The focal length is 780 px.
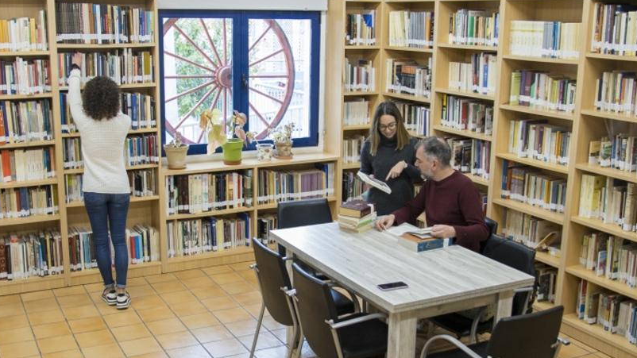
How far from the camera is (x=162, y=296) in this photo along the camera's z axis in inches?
240

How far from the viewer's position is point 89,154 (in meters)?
5.60

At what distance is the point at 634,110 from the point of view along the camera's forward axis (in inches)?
196

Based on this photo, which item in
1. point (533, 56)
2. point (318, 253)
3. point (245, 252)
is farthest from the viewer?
point (245, 252)

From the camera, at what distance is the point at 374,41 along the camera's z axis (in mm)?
7264

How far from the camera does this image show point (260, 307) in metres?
5.86

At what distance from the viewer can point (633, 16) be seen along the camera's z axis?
4.89 meters

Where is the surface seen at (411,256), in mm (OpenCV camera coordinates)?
(542, 453, 4526)

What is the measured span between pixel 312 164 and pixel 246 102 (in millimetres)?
861

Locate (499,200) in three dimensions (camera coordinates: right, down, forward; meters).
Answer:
(1.39, 0.17, 6.03)

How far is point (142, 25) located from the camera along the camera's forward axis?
245 inches

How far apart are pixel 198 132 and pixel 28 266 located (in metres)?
1.91

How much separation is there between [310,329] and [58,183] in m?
2.88

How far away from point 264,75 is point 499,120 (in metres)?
2.36

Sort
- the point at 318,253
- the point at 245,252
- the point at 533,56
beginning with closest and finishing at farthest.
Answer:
the point at 318,253 < the point at 533,56 < the point at 245,252

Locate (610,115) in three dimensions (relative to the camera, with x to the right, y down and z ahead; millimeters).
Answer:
(1866, -405, 5047)

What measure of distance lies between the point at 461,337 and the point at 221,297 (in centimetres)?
212

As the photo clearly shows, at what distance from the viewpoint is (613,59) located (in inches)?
204

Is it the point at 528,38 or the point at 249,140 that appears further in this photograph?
the point at 249,140

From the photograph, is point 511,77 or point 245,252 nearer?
point 511,77

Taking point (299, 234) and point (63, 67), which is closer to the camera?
point (299, 234)

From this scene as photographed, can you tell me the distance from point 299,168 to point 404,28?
161 centimetres

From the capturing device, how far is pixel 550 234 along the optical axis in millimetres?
5735
